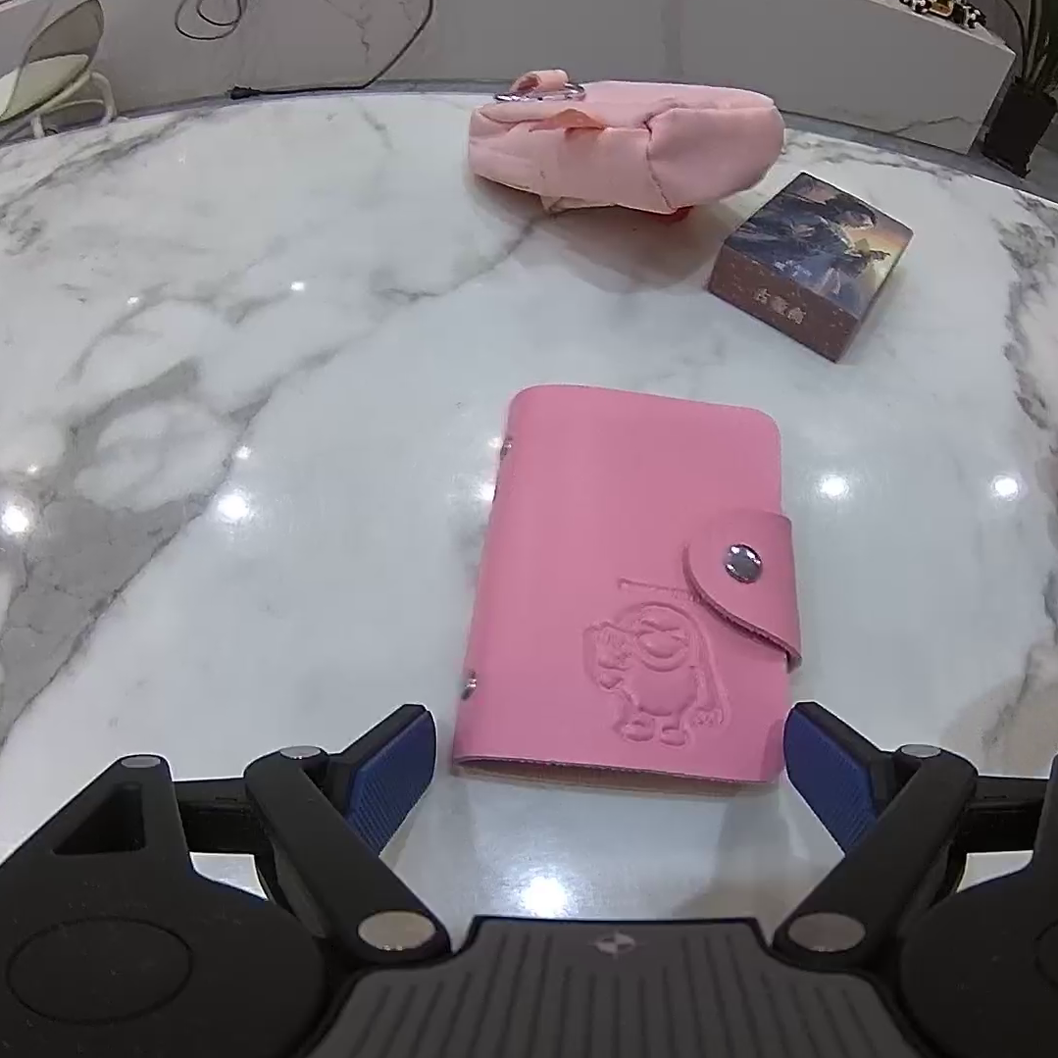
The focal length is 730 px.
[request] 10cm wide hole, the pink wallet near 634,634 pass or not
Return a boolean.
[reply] True
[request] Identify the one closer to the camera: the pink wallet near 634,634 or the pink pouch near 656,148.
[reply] The pink wallet
